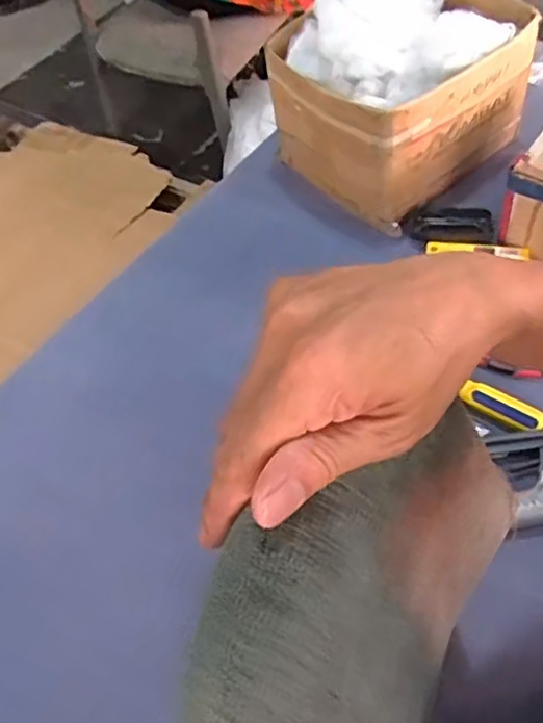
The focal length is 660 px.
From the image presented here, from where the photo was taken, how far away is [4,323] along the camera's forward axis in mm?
1847

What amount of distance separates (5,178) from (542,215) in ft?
5.895

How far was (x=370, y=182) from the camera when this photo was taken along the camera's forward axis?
846 millimetres

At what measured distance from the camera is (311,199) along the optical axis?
981 millimetres

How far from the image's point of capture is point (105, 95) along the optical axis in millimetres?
2263

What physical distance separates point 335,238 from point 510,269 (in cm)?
66.1

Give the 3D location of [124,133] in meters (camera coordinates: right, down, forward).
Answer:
(-0.516, -0.811, 2.379)

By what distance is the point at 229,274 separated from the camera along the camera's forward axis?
0.895 m

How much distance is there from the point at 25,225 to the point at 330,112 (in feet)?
4.836

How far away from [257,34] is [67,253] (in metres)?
0.841

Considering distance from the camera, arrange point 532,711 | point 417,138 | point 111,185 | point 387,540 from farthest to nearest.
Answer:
point 111,185 > point 417,138 > point 532,711 > point 387,540

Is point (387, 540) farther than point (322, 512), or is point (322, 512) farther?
point (387, 540)

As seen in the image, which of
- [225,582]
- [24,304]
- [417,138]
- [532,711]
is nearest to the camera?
[225,582]

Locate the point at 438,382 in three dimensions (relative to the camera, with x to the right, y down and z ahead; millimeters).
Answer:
(62, 8, 240)

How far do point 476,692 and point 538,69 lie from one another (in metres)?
1.719

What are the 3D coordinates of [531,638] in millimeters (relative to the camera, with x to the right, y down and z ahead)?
(249, 265, 619)

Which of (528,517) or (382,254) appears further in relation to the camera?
(382,254)

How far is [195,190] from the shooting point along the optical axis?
1978 millimetres

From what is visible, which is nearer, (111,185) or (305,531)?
(305,531)

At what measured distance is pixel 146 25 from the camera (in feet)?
6.205

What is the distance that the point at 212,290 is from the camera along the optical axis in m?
0.886

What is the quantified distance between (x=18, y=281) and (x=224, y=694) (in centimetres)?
189.0

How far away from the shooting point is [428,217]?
0.905m
